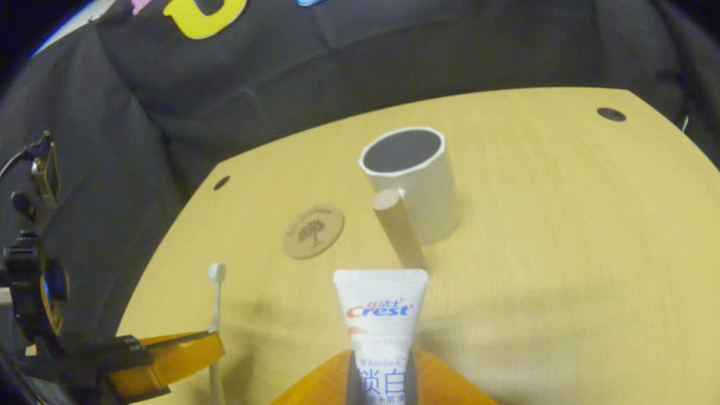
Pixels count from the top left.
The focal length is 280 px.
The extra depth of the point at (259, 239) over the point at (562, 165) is 116 mm.
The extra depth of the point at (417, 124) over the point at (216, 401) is 290 mm.
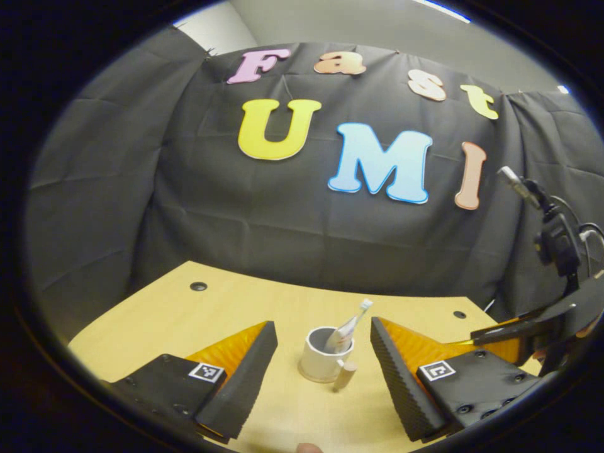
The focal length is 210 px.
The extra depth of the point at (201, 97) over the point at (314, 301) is 194 mm.
